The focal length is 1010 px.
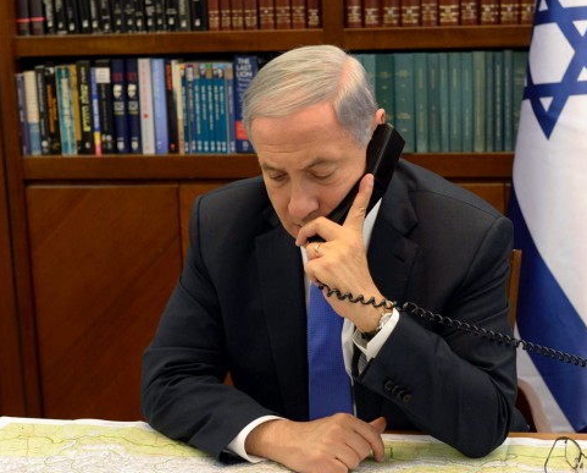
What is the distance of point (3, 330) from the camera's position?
3520mm

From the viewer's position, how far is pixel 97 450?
5.30 feet

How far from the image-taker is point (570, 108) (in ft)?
9.12

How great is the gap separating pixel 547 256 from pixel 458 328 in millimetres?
1197

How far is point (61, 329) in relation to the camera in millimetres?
3485

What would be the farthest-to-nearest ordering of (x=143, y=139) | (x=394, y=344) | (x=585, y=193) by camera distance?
(x=143, y=139)
(x=585, y=193)
(x=394, y=344)

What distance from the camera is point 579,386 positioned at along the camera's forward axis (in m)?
2.81

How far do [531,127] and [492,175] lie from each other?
0.33 metres

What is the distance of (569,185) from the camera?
2793 mm

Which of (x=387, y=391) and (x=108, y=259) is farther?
(x=108, y=259)

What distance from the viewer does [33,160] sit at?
3.36 m

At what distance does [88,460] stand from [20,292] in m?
2.01

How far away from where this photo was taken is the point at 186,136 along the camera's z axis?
10.8 ft

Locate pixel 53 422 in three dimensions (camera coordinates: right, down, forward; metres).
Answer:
(-0.42, 0.32, 1.74)

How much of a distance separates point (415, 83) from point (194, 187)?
2.58 feet

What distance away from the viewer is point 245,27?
3212 mm

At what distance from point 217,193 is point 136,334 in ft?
4.93

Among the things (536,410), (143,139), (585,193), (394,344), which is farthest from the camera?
(143,139)

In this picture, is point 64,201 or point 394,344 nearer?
point 394,344

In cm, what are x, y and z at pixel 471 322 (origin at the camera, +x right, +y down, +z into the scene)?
(31, 15, 177)

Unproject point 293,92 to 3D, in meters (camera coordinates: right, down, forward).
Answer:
(0.00, -0.24, 1.66)

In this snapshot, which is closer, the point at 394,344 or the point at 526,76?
the point at 394,344

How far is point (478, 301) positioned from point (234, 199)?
537 millimetres
